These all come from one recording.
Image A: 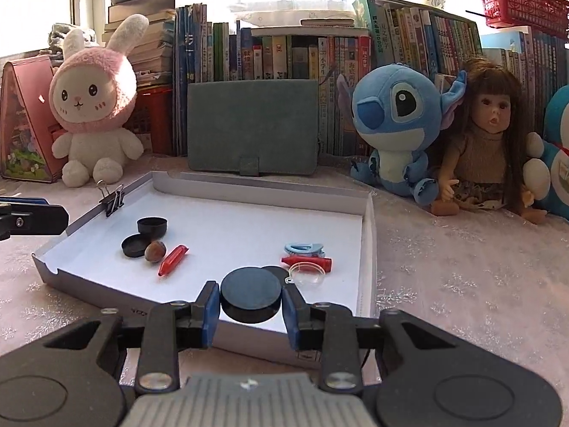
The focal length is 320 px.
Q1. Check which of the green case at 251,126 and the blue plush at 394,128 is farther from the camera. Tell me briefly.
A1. It's the green case.

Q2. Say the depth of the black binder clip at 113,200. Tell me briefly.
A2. It's roughly 36.2 cm from the lens.

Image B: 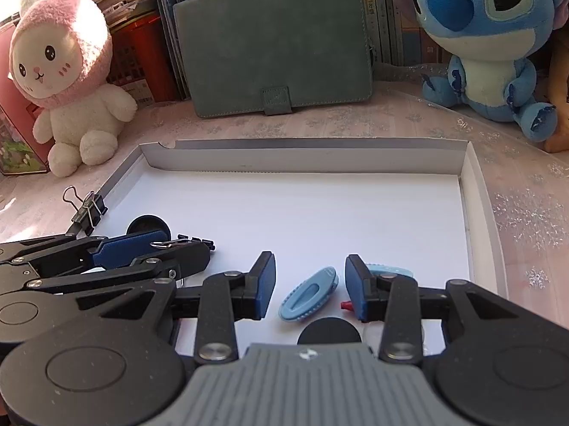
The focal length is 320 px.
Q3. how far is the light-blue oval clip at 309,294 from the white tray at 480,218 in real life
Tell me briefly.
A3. Just about 11.0 cm.

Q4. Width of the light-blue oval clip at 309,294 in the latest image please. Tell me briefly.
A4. 1.8 cm

